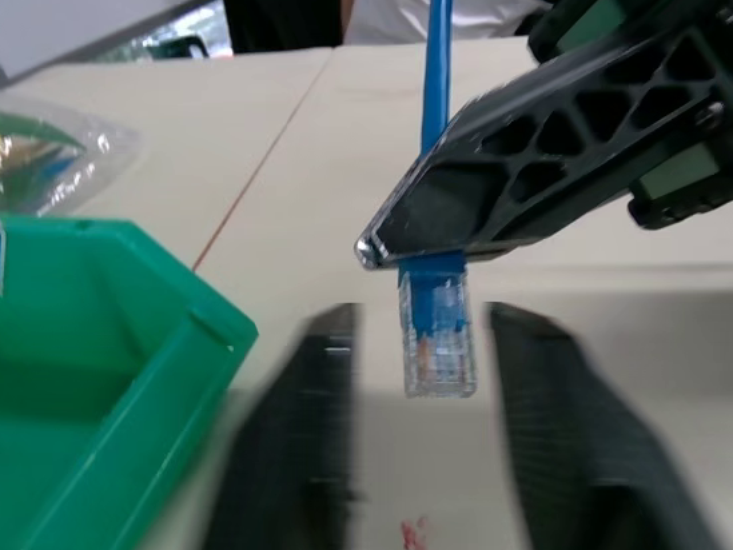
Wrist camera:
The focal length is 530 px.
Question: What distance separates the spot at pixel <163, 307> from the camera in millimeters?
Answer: 193 mm

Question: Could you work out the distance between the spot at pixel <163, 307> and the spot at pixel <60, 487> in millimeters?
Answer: 70 mm

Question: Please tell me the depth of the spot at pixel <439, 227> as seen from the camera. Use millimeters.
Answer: 94 mm

